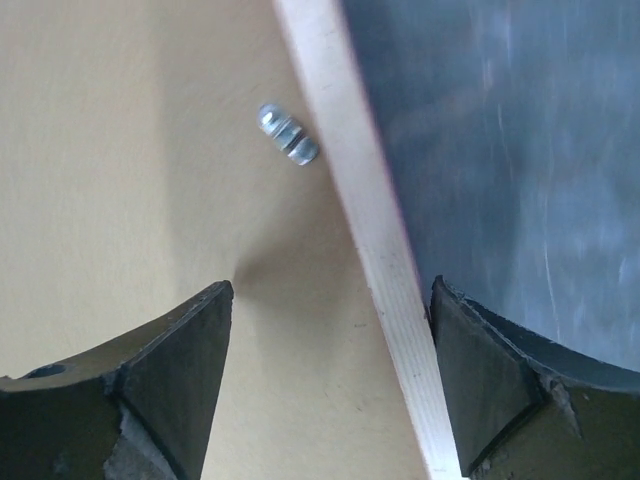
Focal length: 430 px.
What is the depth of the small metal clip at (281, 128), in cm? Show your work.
Physical size ≈ 2.6 cm
Endpoints: (261, 108), (312, 159)
Apparent size = sqrt((312 - 261)^2 + (159 - 108)^2) = 72 px
Depth = focal length * physical size / apparent size = 430 * 2.6 / 72 = 15.5 cm
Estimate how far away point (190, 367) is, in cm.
10.5
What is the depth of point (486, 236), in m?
0.157
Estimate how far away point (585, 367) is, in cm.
7.5
